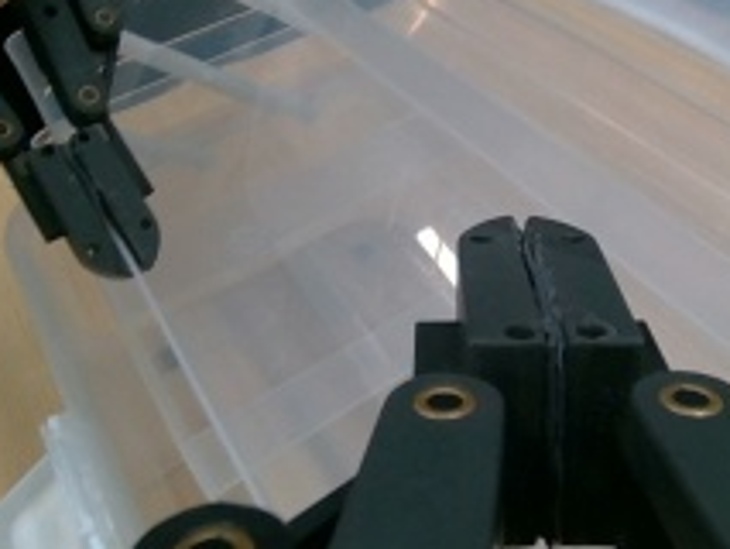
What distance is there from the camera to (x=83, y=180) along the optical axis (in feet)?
0.702

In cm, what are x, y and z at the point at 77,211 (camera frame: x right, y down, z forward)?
(-7.4, -1.7, 20.5)

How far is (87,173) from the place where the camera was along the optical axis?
21.5 centimetres

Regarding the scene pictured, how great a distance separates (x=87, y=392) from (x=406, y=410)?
0.242 metres

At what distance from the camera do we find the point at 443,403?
71 mm

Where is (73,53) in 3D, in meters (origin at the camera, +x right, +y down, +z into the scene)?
(-0.079, -0.061, 0.213)

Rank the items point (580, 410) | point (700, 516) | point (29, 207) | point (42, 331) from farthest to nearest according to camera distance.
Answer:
point (42, 331) → point (29, 207) → point (580, 410) → point (700, 516)

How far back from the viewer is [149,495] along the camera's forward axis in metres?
0.350

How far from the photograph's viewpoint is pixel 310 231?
44.6 centimetres

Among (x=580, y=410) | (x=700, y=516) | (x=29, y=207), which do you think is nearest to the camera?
(x=700, y=516)

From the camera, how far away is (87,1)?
0.211 metres

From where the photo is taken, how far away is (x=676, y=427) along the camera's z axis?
2.44 inches

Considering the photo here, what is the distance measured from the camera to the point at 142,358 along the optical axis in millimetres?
405

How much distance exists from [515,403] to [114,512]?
0.632ft

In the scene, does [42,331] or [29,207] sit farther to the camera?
[42,331]

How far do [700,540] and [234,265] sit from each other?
1.301ft

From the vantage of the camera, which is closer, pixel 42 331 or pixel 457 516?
pixel 457 516

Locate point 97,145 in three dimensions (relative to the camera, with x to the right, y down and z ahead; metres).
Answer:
(-0.074, -0.036, 0.216)

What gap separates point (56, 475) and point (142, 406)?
0.131m

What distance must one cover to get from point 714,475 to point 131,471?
0.338 m

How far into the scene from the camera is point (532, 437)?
0.259ft

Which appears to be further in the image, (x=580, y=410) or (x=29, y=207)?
(x=29, y=207)

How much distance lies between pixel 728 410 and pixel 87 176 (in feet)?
0.623
